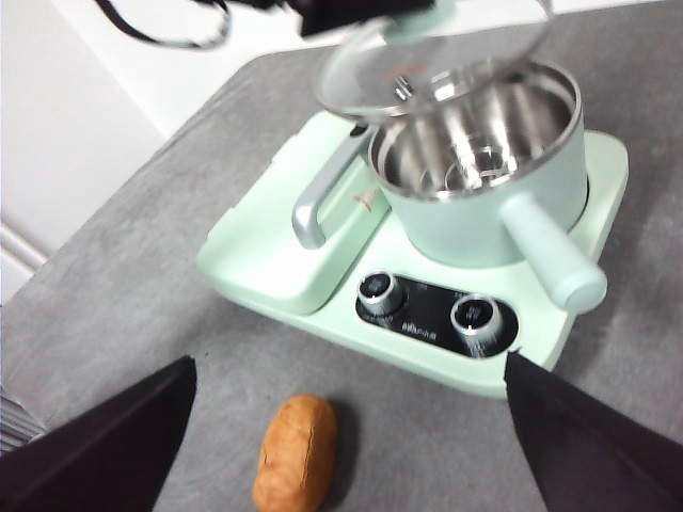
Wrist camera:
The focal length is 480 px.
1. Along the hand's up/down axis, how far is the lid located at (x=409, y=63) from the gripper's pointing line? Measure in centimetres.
That's 7.5 centimeters up, gripper frame.
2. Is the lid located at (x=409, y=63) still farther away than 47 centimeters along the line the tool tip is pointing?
no
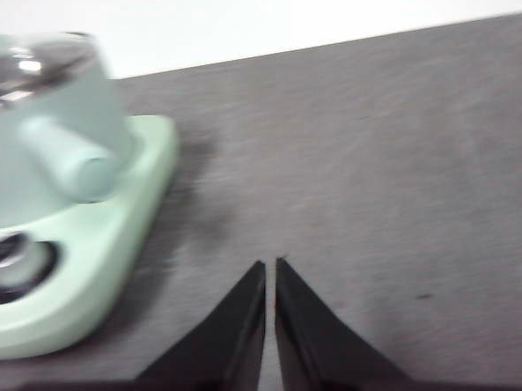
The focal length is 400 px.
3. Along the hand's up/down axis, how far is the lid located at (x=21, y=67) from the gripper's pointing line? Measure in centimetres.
That's 4.2 centimeters up, gripper frame.
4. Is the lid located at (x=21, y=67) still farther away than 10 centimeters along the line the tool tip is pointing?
yes
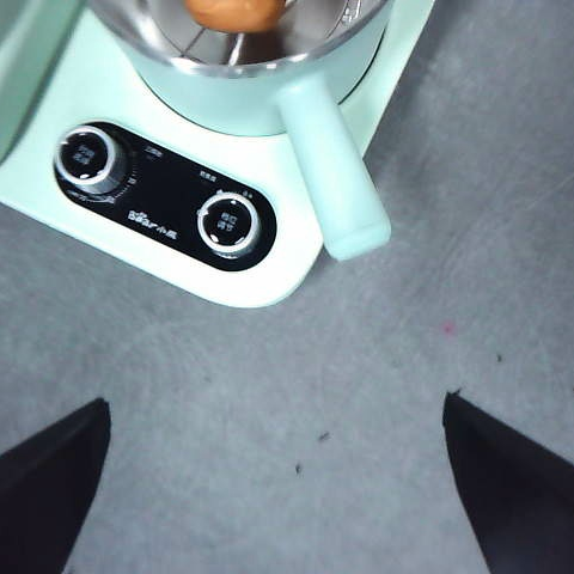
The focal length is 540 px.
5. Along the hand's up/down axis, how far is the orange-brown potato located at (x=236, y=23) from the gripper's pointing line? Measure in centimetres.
That's 9.3 centimeters up, gripper frame.
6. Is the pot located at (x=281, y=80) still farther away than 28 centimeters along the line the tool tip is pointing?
no
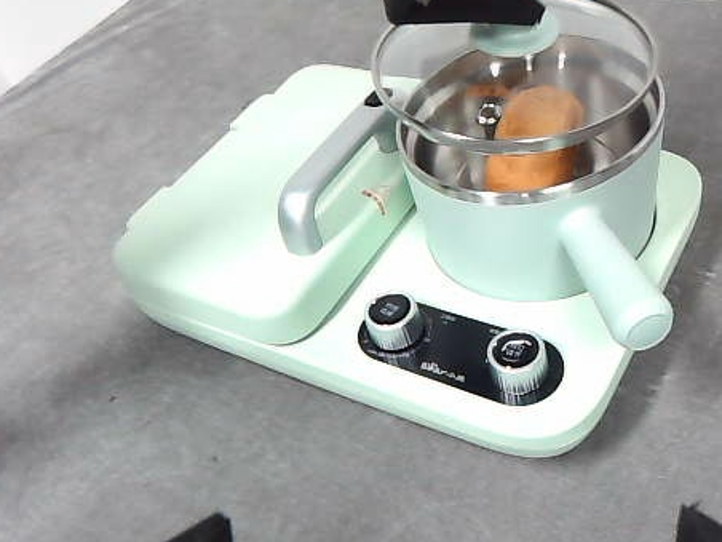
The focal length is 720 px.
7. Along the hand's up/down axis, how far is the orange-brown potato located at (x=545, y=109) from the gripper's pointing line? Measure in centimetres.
That's 5.7 centimeters up, gripper frame.
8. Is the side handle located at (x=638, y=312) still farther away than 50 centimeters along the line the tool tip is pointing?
no
